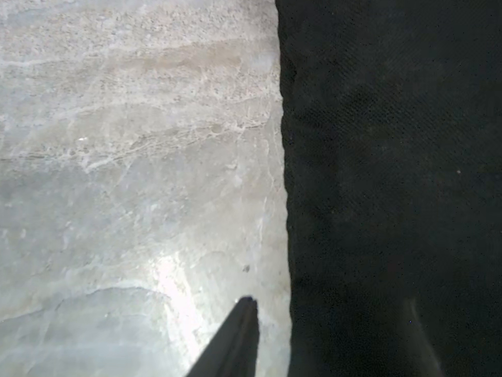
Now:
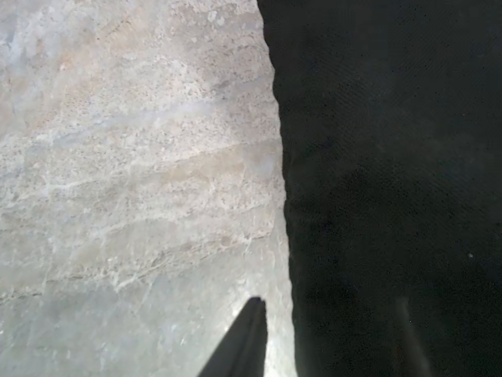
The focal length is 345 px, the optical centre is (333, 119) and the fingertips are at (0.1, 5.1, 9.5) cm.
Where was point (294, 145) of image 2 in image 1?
[301, 60]
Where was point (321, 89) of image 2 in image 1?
[330, 8]
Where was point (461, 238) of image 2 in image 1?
[453, 154]
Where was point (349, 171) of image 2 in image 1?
[355, 86]
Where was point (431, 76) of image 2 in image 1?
[436, 7]
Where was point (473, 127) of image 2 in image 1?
[470, 54]
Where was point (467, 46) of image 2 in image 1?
out of view
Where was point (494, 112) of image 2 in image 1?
[488, 44]
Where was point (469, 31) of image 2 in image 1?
out of view
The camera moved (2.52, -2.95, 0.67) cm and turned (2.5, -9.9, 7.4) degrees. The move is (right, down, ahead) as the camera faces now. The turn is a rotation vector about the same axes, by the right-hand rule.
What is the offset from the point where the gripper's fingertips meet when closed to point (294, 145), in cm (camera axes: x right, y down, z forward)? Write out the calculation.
Match in image 1: (301, 60)
Lens distortion: small
Corrected for the turn = (301, 60) rotated by (-2.5, 9.9, -7.4) degrees = (354, 76)
Shift in y = 76 - 145 = -69 px
Pixels from centre = 76 - 119 = -43 px
Depth = (focal length * move down - pixels from centre * move ahead) / shift = (345 * (-2.95) - (-43) * 0.67) / (-69) = (-1017.75 - (-28.81)) / (-69) = -988.94 / (-69) = 14.3 cm
Right of the camera = (x - centre x) * depth / focal length = (294 - 333) * 14.3 / 345 = -1.6 cm
Down from the camera = (y - centre y) * depth / focal length = (145 - 119) * 14.3 / 345 = 1.1 cm
Offset = (right, down, depth) - fingertips = (-1.6, 1.1, 14.3) - (0.1, 5.1, 9.5) = (-1.7, -4.0, 4.8) cm
Between the fingers? no
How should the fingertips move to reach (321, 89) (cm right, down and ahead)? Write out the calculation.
Match in image 1: (330, 8)
Lens distortion: small
Corrected for the turn = (330, 8) rotated by (-2.5, 9.9, -7.4) degrees = (376, 21)
Shift in y = 21 - 89 = -68 px
Pixels from centre = 21 - 119 = -98 px
Depth = (focal length * move down - pixels from centre * move ahead) / shift = (345 * (-2.95) - (-98) * 0.67) / (-68) = (-1017.75 - (-65.66)) / (-68) = -952.09 / (-68) = 14.0 cm
Right of the camera = (x - centre x) * depth / focal length = (321 - 333) * 14.0 / 345 = -0.5 cm
Down from the camera = (y - centre y) * depth / focal length = (89 - 119) * 14.0 / 345 = -1.2 cm
Offset = (right, down, depth) - fingertips = (-0.5, -1.2, 14.0) - (0.1, 5.1, 9.5) = (-0.6, -6.3, 4.5) cm
Between the fingers? no
